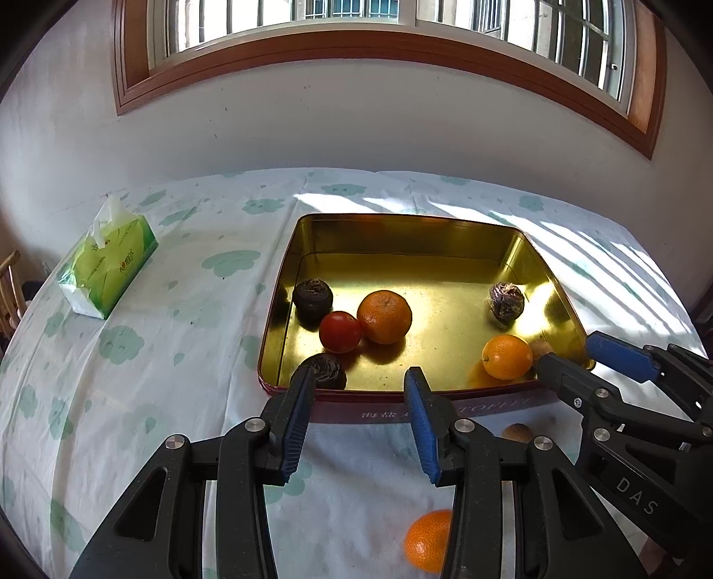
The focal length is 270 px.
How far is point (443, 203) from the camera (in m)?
0.382
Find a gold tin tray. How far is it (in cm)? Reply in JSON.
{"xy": [415, 241], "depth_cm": 27.4}
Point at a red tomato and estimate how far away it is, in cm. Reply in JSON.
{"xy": [340, 332], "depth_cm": 19.1}
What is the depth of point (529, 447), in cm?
6.2
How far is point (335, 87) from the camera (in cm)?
43.7
